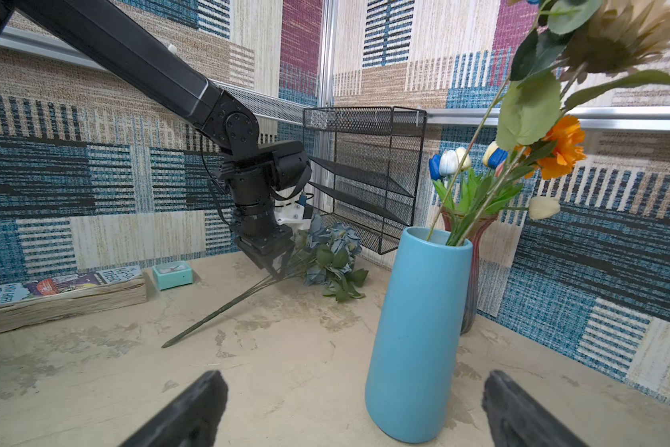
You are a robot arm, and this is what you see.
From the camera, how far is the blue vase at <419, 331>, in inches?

10.5 inches

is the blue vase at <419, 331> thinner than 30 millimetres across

no

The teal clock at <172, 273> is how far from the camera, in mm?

537 millimetres

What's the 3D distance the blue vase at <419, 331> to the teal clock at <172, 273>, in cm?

50.5 centimetres

